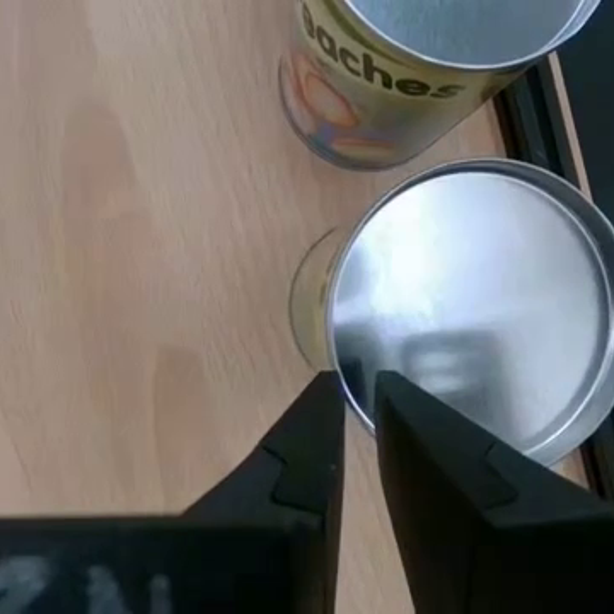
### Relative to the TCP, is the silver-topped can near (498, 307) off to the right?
yes

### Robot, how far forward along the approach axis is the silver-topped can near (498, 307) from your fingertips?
Something like 3.1 cm.

